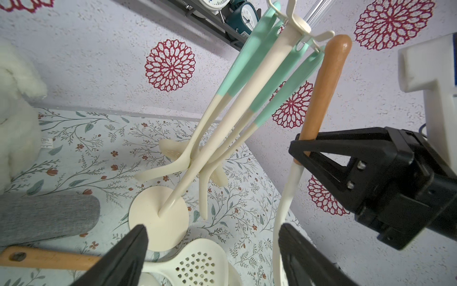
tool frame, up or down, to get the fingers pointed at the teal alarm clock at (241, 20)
up
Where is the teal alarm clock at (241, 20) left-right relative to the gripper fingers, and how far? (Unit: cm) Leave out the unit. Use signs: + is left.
-6.0
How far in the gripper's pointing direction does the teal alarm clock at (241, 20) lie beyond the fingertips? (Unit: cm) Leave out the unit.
40.5
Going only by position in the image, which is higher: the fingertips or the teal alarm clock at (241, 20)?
the teal alarm clock at (241, 20)
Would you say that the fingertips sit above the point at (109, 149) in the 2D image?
no
